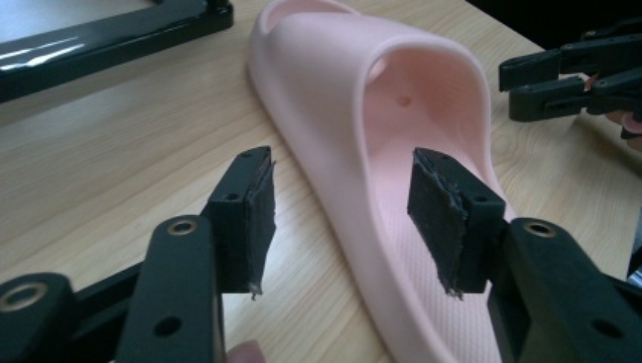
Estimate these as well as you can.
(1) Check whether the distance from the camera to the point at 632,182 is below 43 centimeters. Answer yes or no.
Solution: Yes.
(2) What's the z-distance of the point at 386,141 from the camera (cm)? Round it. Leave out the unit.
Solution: 21
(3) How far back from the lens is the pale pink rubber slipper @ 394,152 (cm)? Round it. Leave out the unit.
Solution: 21
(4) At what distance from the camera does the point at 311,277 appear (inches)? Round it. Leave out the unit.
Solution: 6
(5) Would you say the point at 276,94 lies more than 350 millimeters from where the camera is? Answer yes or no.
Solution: No.
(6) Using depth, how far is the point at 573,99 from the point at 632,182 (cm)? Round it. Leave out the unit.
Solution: 11
